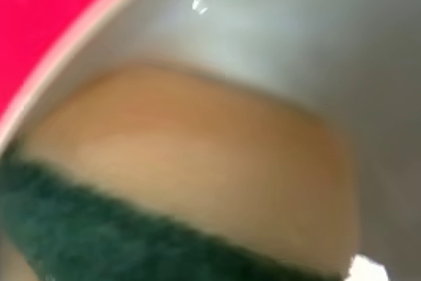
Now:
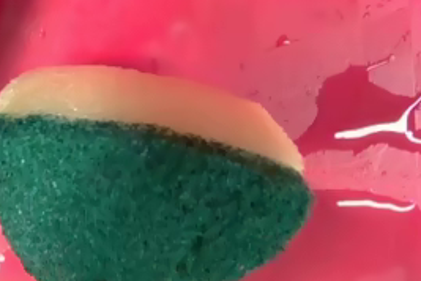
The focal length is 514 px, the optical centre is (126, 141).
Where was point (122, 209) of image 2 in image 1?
moved
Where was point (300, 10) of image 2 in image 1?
out of view
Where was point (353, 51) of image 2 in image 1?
out of view
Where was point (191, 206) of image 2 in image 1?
moved
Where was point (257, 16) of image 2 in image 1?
out of view
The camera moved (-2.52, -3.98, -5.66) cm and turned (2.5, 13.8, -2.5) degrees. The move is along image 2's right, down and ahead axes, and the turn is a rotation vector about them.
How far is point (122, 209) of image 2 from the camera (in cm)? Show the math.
Same point in image 1: it moved, so can't triangulate
Depth ≈ 8.0 cm
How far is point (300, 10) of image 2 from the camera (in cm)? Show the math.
Same point in image 1: out of view, so can't triangulate
Depth ≈ 11.6 cm
